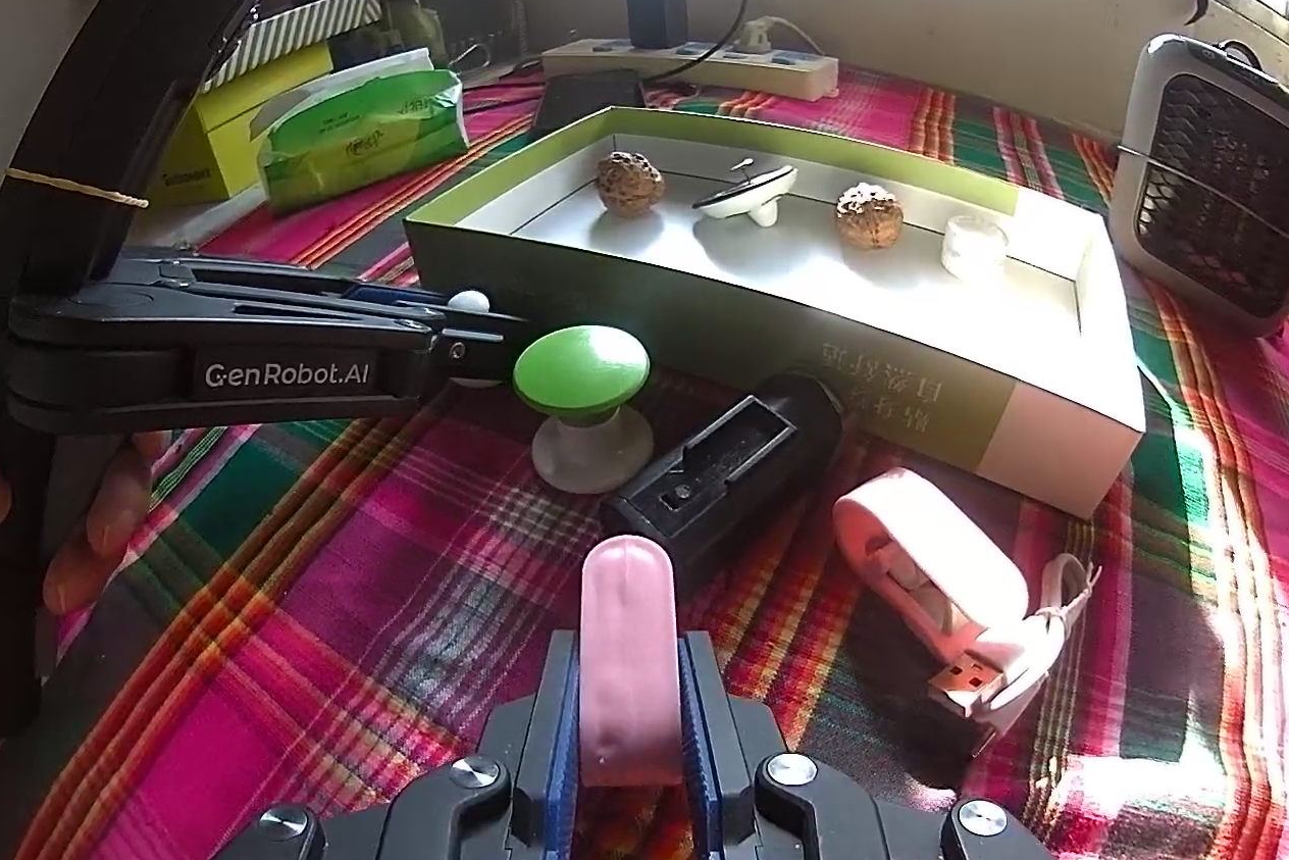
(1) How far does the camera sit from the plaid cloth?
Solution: 14.7 centimeters.
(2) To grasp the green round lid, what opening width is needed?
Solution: 3.3 centimeters.
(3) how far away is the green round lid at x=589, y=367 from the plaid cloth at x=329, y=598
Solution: 8.8 centimeters.
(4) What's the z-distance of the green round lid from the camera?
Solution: 14.8 centimeters.
